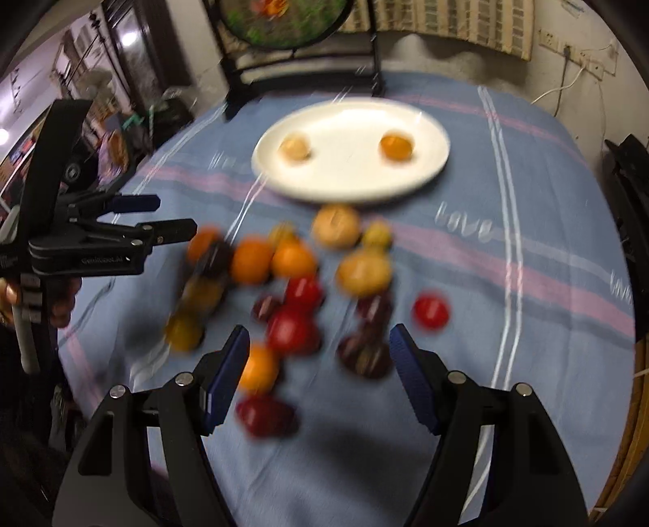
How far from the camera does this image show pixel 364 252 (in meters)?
0.193

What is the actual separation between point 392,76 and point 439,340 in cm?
59.9

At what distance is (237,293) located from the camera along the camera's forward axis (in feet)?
0.769

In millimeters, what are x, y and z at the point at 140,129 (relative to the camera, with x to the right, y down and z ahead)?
(-1452, -1086, 1391)

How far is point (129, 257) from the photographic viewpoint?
0.365ft

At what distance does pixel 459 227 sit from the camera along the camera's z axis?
0.224 metres

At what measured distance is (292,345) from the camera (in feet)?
0.548

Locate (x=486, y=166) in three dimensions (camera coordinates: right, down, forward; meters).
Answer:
(0.218, -0.130, 0.257)

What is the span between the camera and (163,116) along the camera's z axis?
124.2 centimetres

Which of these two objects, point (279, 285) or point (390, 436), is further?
point (279, 285)

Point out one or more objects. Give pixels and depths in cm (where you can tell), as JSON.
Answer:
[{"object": "pale yellow fruit", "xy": [295, 148], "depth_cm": 29.4}, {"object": "orange fruit", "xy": [396, 147], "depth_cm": 26.7}, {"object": "white plate", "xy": [349, 191]}]

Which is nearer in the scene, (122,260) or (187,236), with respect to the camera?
(122,260)

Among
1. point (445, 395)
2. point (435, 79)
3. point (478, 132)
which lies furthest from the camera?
point (435, 79)

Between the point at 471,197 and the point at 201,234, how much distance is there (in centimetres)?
30.0

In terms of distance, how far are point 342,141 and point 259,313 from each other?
267 mm

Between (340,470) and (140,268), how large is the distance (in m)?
0.192

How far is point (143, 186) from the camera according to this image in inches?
15.41

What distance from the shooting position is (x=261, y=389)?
162 millimetres
